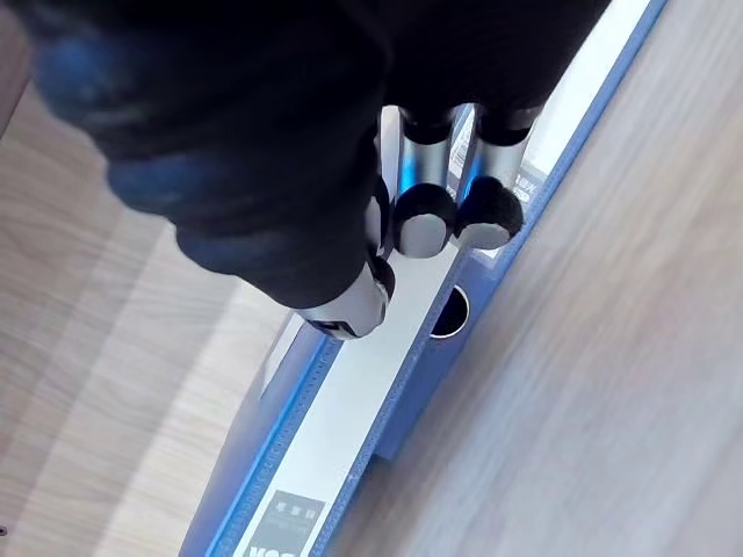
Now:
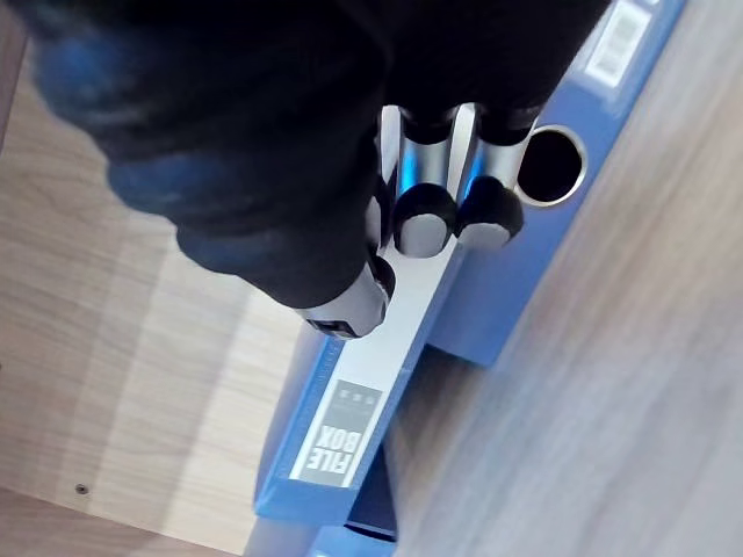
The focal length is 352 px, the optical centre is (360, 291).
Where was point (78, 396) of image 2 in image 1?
[13, 434]
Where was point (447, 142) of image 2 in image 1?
on the gripper
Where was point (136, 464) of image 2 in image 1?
[62, 509]
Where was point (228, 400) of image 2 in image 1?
[166, 449]
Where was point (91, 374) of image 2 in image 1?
[29, 413]
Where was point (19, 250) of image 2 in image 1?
out of view
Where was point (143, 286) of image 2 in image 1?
[97, 331]
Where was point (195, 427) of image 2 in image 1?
[129, 475]
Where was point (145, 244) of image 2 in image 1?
[106, 292]
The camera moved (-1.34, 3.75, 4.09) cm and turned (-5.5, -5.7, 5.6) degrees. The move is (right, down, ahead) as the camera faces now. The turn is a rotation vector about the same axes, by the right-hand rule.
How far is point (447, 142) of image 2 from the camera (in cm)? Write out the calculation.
Match in image 1: it moves with the camera, so can't triangulate
Estimated depth ≈ 11.7 cm
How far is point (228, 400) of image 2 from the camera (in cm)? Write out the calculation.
Match in image 1: (166, 449)
Lens distortion: small
Corrected for the turn = (166, 449) rotated by (5.5, 5.7, -5.6) degrees = (229, 419)
Disparity in y = 419 - 400 = 19 px
Pixels from centre = 419 - 291 = 128 px
Depth = (focal length × move down - pixels from centre × move ahead) / disparity = (352 × 3.75 - 128 × 4.09) / 19 = (1320 - 523.52) / 19 = 796.48 / 19 = 41.9 cm
